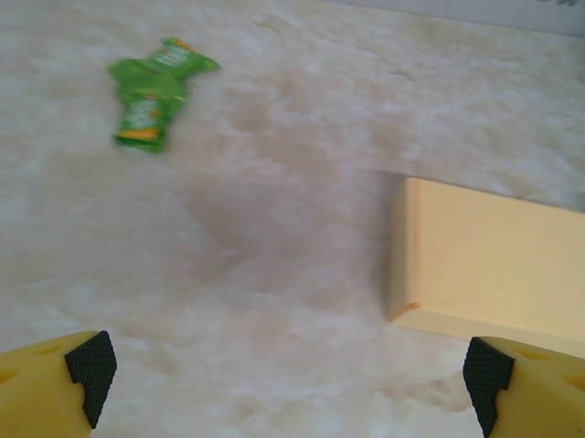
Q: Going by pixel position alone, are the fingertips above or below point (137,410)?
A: above
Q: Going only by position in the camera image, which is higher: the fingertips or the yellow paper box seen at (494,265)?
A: the yellow paper box seen at (494,265)
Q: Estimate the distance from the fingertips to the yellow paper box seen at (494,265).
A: 20.5 centimetres
